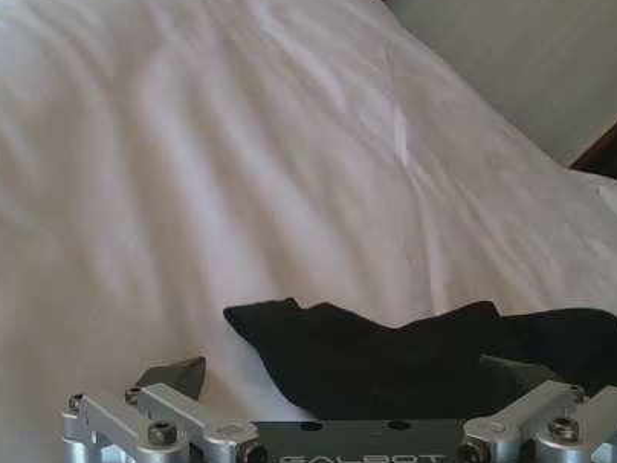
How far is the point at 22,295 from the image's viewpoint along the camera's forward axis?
17.5 centimetres

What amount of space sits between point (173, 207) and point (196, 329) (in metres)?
0.07

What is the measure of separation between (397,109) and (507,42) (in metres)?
2.97

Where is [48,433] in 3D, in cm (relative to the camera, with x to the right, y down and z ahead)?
(-6.5, 5.1, 15.1)

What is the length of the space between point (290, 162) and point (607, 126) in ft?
11.88

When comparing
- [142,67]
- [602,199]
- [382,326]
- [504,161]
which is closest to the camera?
[382,326]

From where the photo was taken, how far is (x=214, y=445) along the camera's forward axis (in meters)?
0.12

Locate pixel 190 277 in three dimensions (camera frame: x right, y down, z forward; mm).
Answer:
(-46, 18, 237)

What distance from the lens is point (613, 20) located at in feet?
10.50

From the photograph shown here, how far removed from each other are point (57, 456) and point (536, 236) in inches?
23.84

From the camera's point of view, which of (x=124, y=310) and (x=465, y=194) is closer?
(x=124, y=310)

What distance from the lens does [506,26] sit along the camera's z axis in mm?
3234

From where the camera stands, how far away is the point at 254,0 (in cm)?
67.3

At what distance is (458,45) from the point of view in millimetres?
3287

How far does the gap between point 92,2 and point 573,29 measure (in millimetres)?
3396

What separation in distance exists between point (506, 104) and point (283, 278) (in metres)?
3.43

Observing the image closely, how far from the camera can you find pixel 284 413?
0.717ft

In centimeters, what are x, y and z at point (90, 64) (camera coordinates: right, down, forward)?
(-11.1, -8.5, 30.8)

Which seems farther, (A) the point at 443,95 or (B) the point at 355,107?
(A) the point at 443,95

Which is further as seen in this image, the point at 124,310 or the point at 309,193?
the point at 309,193

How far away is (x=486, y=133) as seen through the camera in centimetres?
89.9

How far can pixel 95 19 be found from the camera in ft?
1.15

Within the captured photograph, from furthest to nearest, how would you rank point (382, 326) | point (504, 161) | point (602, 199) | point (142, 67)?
1. point (602, 199)
2. point (504, 161)
3. point (142, 67)
4. point (382, 326)
